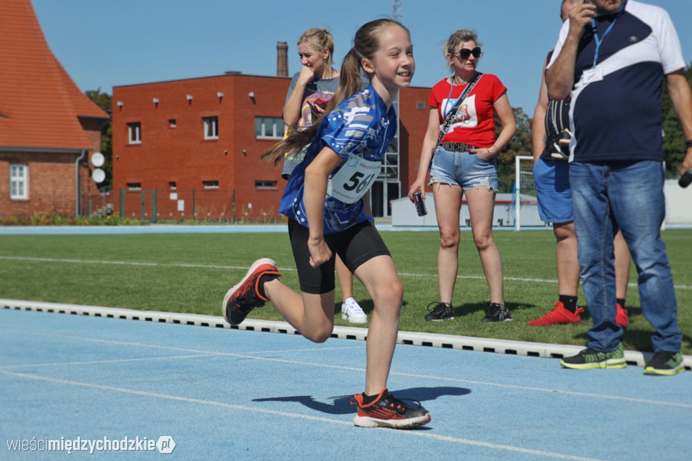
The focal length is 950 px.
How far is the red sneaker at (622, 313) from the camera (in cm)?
741.4
